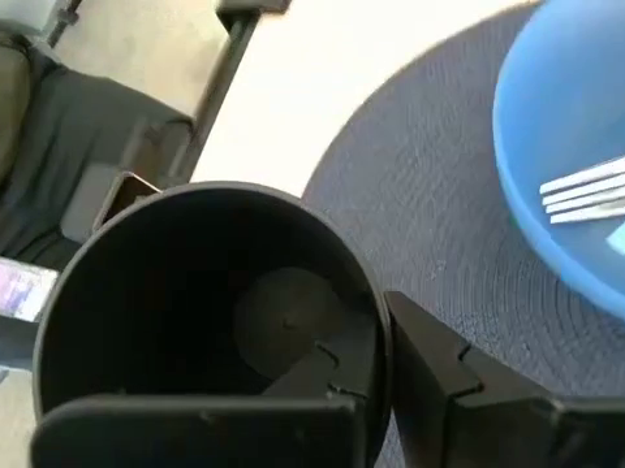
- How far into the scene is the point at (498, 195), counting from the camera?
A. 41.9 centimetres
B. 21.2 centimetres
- B.
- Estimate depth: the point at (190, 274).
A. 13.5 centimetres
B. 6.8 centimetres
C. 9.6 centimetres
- A.
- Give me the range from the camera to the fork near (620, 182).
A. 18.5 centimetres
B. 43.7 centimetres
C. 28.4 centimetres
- A.
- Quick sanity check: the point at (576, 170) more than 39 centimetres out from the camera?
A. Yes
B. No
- B.
